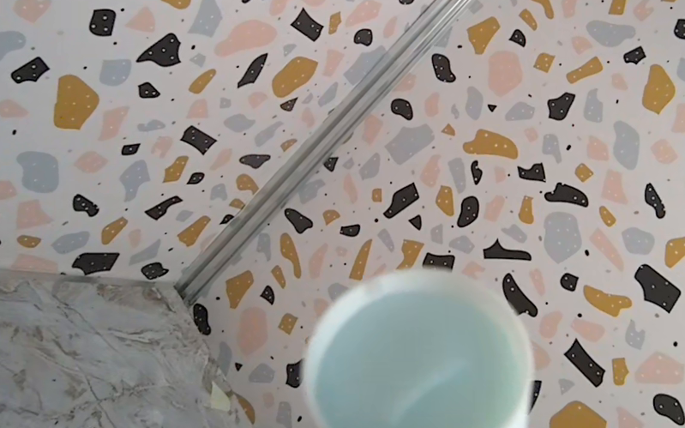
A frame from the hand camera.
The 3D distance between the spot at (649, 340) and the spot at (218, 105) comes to 22.7 inches.
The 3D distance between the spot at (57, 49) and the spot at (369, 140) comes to 16.5 inches.
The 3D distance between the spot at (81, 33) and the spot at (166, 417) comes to 15.0 inches.
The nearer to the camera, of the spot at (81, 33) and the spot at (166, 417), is the spot at (81, 33).
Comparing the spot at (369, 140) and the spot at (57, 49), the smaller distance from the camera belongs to the spot at (57, 49).
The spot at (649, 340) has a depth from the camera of 26.0 inches.
